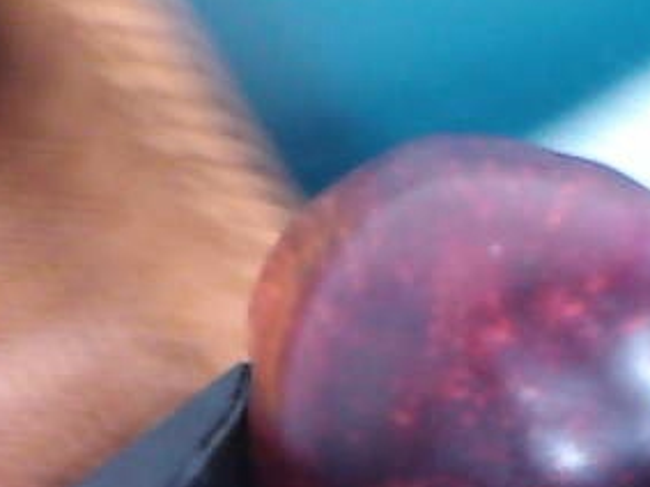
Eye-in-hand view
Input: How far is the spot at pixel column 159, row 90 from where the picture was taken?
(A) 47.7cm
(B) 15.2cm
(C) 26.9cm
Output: (C) 26.9cm
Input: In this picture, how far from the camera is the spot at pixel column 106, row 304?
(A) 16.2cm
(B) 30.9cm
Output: (B) 30.9cm
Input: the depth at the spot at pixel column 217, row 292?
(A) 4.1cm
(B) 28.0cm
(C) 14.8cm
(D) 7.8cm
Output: (B) 28.0cm
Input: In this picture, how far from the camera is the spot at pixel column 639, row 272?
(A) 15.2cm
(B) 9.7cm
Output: (B) 9.7cm
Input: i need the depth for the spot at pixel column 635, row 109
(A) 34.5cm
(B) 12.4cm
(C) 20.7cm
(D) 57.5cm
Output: (A) 34.5cm
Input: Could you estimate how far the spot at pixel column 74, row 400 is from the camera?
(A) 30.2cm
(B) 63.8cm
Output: (A) 30.2cm
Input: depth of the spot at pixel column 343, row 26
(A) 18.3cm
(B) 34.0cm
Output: (B) 34.0cm
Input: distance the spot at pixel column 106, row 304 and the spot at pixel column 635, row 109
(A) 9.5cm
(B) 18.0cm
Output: (B) 18.0cm
